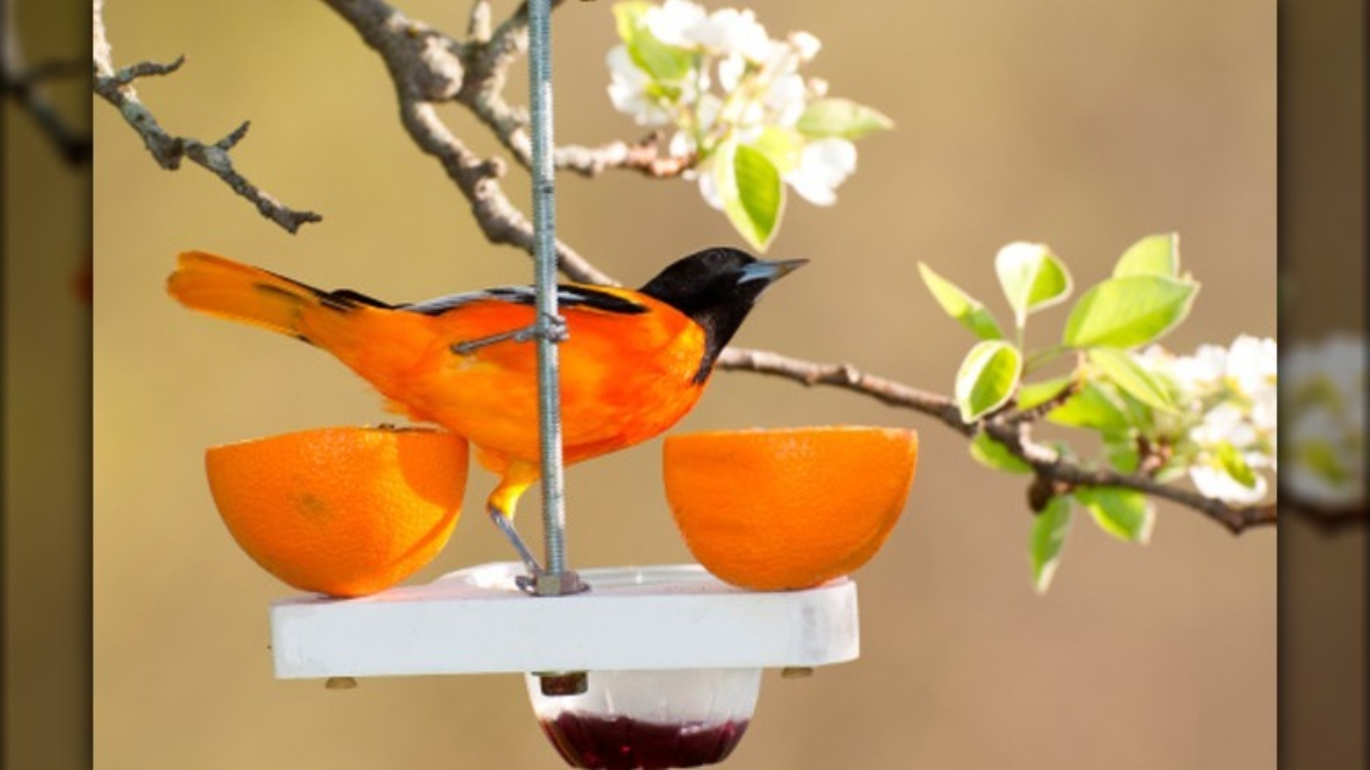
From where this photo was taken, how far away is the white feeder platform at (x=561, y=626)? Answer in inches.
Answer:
34.2 in
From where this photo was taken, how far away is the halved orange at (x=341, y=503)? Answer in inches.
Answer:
34.4 in
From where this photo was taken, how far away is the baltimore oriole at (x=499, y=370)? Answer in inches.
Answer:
35.2 in
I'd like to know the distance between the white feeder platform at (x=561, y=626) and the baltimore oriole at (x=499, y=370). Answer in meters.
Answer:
0.080 m
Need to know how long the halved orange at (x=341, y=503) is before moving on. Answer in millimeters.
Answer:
70 mm
